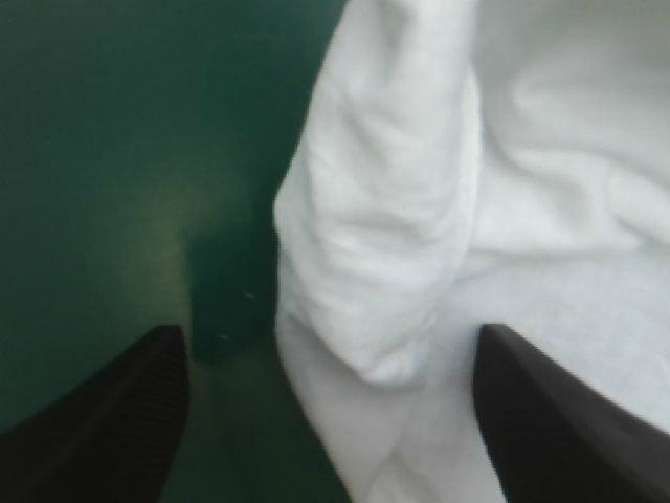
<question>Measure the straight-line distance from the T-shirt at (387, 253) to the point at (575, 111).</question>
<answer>0.049 m</answer>
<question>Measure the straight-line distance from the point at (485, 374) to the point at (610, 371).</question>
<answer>0.030 m</answer>
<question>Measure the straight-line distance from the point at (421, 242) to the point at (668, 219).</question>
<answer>0.055 m</answer>
